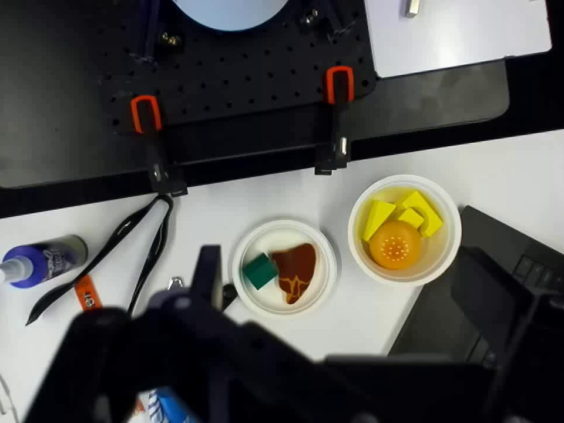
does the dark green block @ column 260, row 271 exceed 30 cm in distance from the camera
yes

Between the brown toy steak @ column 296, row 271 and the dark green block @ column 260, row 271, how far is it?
5.7 cm

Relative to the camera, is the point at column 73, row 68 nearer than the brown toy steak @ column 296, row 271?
yes

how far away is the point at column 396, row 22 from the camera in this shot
57.7 cm

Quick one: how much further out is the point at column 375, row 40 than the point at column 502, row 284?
44.4 cm

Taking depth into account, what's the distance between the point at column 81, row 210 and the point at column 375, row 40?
47.4 cm

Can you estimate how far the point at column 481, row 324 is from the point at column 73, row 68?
55.5 cm

